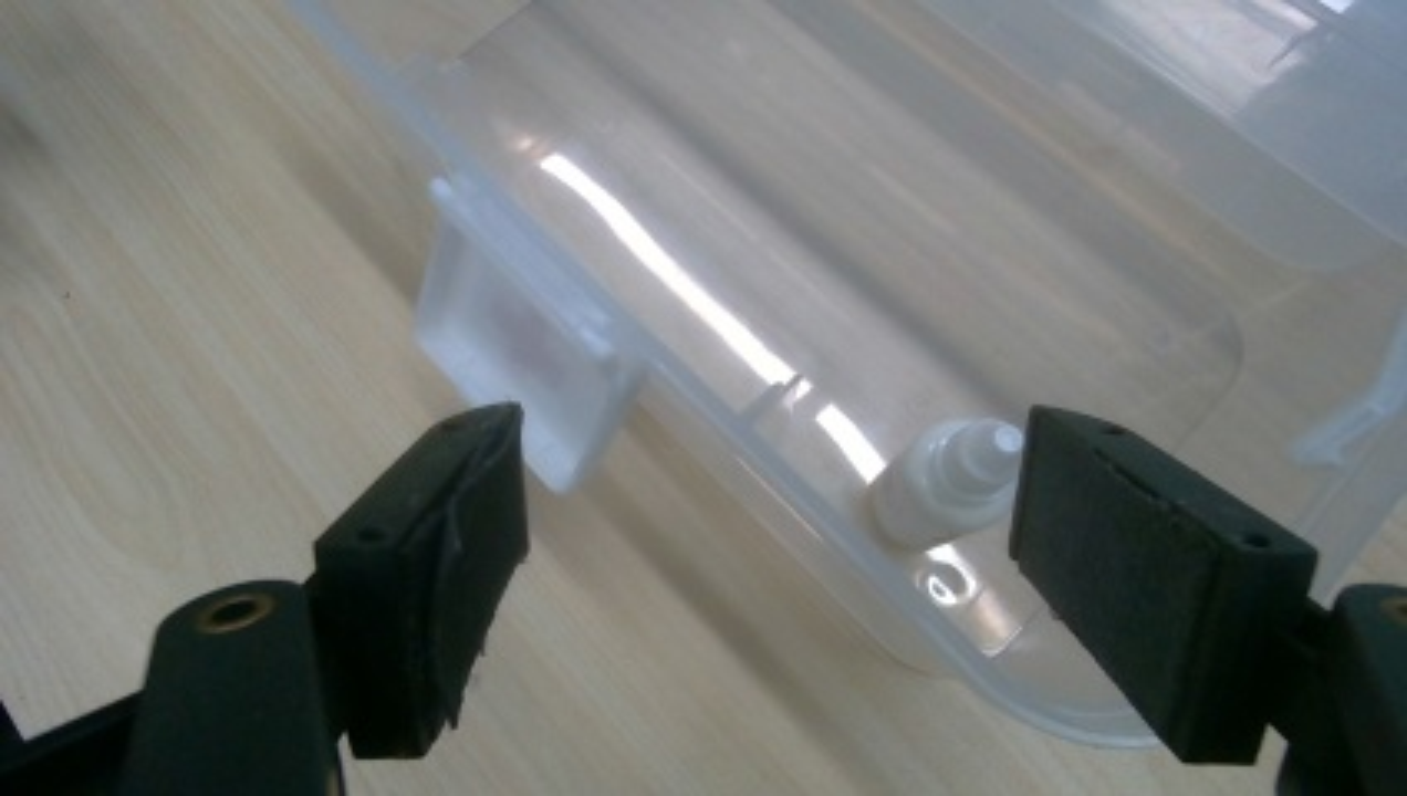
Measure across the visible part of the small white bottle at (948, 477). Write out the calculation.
True size ≈ 2.8 cm
Edge pixels: (930, 431), (970, 533)
Apparent size = sqrt((970 - 930)^2 + (533 - 431)^2) = 110 px
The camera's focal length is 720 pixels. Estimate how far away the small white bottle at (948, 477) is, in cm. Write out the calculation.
Depth = focal length * true size / apparent size = 720 * 2.8 / 110 = 18.3 cm
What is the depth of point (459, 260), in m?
0.188
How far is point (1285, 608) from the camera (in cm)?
6.6
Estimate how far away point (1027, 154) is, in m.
0.284
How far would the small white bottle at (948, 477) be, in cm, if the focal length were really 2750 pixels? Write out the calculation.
Depth = focal length * true size / apparent size = 2750 * 2.8 / 110 = 70.0 cm
